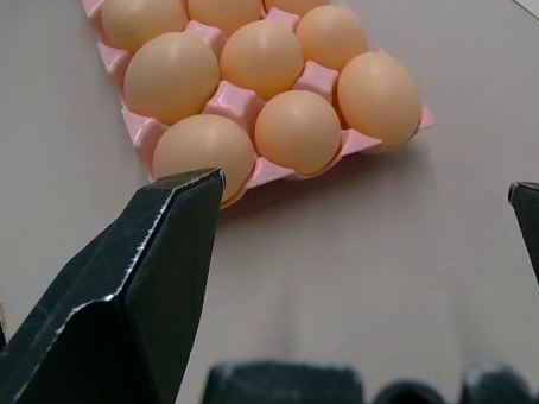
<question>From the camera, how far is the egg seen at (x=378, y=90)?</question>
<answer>219 mm</answer>
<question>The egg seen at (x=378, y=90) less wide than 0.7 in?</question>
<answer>No</answer>
